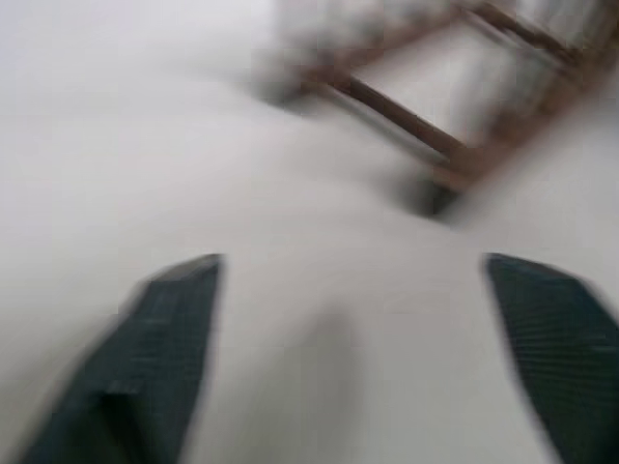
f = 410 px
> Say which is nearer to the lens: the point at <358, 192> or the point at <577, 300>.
The point at <577, 300>.
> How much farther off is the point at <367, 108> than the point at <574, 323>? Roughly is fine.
6 inches.
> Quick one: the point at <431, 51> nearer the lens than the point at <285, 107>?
Nope.
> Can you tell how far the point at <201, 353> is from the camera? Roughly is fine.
3 inches.
